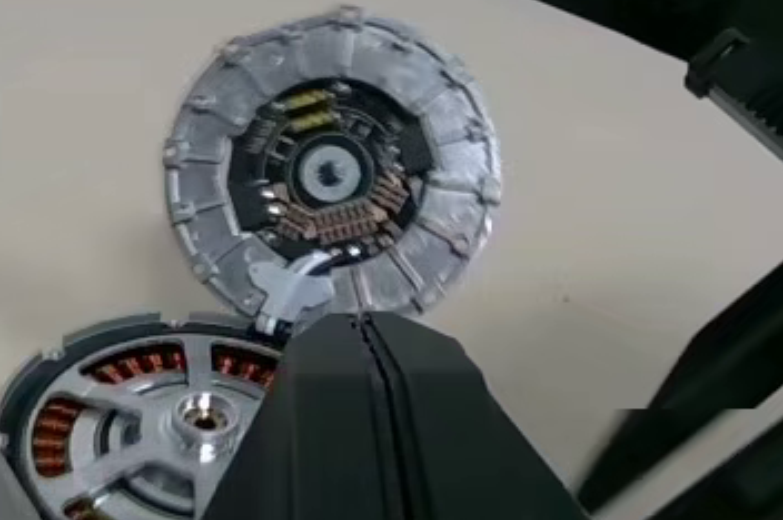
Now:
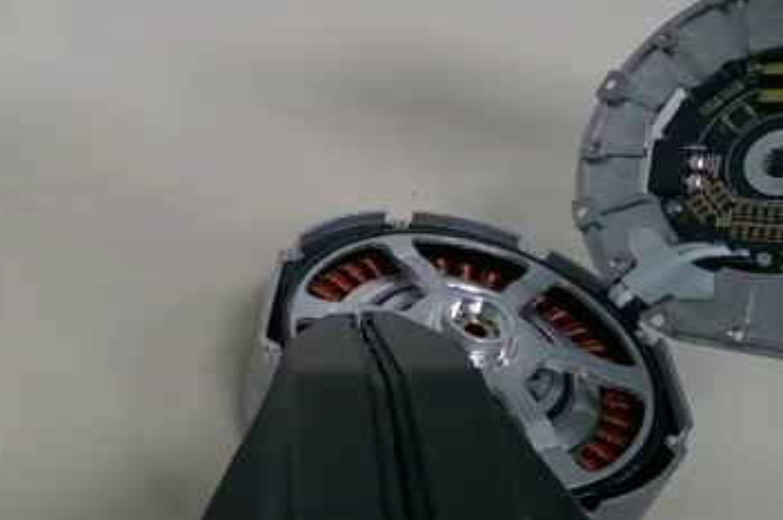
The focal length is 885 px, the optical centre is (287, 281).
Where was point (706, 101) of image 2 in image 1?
moved
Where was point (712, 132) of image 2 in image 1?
moved
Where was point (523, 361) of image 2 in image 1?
hidden
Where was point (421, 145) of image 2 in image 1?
hidden
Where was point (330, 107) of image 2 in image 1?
hidden
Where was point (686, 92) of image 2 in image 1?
moved
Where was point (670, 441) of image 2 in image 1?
out of view
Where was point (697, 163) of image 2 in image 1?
moved
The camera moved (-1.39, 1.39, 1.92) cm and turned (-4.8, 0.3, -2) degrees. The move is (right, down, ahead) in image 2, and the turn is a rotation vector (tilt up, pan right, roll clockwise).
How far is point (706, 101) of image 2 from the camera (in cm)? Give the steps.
In image 1: it moved, so can't triangulate
Estimated depth: about 18.2 cm
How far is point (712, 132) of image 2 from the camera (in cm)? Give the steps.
In image 1: it moved, so can't triangulate
Estimated depth: about 18.2 cm
